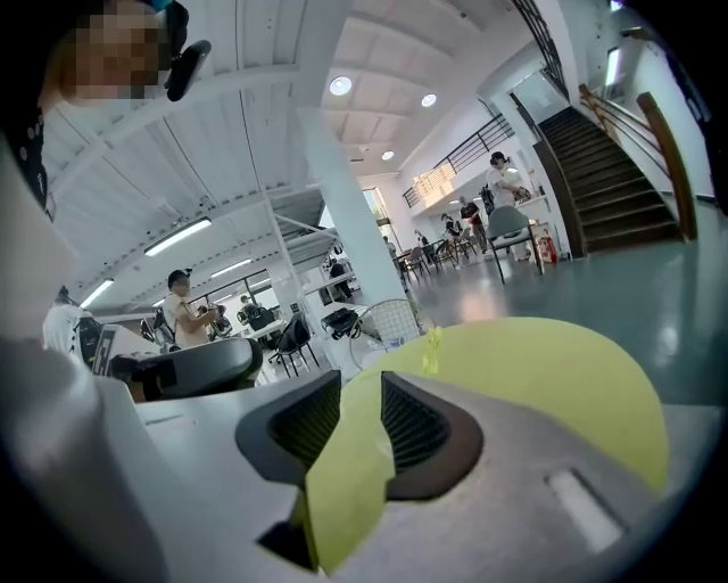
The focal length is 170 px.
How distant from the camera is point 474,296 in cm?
188.1

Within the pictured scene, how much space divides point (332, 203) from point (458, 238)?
4079 millimetres

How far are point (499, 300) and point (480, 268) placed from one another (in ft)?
5.007

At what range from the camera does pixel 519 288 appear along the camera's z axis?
55.75 inches

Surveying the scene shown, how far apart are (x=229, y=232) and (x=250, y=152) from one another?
2.111m

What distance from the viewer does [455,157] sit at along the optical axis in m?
4.652

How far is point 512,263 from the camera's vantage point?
82.01 inches

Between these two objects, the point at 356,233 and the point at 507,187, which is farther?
the point at 507,187

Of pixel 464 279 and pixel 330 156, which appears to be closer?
pixel 330 156

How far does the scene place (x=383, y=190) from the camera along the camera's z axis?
20.268ft

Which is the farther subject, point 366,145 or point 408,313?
point 366,145

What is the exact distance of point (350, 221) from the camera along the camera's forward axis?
120.1 centimetres

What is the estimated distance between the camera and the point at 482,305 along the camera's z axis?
158.5 cm

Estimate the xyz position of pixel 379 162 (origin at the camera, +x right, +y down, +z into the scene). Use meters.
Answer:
(0.770, -5.122, 6.076)

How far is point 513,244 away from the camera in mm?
1483

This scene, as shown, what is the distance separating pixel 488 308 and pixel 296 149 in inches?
107.27

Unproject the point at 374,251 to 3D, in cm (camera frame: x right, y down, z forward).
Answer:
(10.4, -26.6, 122.5)
